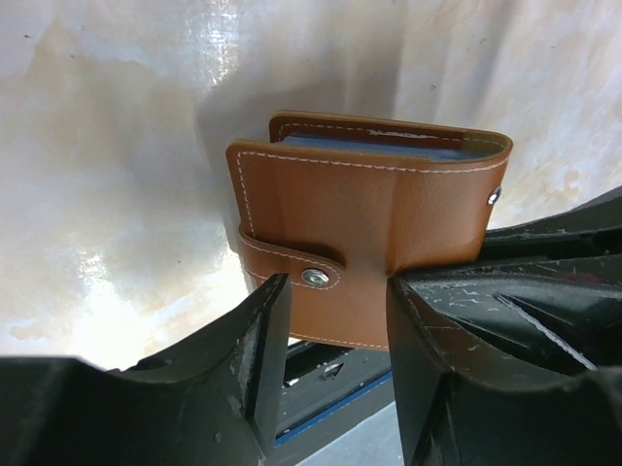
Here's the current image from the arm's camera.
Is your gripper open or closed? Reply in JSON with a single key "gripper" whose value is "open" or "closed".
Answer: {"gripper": "open"}
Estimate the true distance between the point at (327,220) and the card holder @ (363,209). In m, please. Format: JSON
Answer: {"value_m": 0.013}
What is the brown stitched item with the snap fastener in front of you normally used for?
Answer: It is normally used for keeping cards together and carrying them.
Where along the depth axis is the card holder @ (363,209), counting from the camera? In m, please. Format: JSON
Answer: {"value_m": 0.128}
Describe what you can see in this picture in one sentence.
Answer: A brown card holder with pale stitching and a metal snap lies on a shiny, mottled pale surface, with black gripper fingers in front of it and black items beside it.
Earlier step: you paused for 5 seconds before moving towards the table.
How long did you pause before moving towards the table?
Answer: You paused for 5 seconds.
